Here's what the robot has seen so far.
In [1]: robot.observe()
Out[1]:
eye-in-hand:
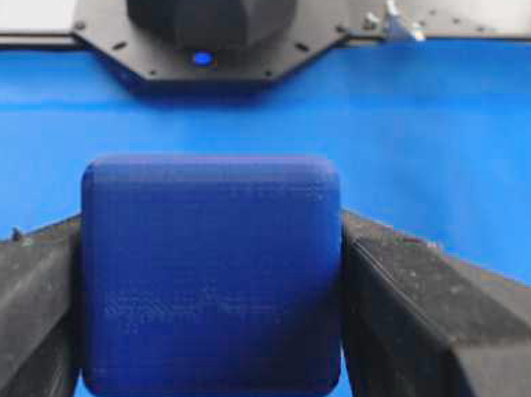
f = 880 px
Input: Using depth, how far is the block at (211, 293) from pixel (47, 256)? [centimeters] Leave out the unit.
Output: 2.8
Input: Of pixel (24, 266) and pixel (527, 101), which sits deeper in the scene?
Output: pixel (527, 101)
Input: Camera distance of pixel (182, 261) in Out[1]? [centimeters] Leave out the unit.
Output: 14.2
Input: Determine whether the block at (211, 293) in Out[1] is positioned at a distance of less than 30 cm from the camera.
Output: Yes.
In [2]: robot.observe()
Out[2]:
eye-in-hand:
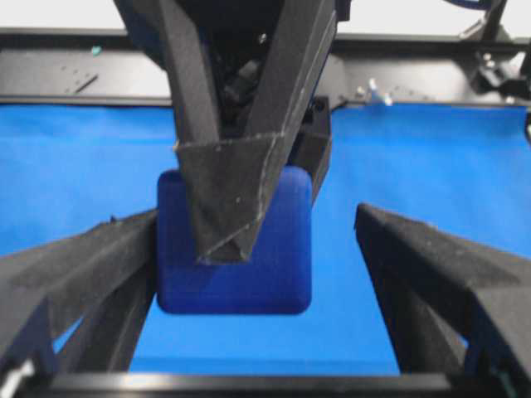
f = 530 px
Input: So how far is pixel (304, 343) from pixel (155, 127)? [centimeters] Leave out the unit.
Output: 31.6
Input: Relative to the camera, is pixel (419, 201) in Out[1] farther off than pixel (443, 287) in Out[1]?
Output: Yes.
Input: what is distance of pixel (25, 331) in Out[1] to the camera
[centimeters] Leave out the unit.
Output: 12.2
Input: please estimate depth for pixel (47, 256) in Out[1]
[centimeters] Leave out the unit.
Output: 13.2
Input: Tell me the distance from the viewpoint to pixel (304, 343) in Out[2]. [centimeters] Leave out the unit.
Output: 42.8
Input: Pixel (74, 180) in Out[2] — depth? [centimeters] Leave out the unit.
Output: 56.1
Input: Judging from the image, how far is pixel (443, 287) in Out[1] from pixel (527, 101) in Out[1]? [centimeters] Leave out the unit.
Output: 54.0
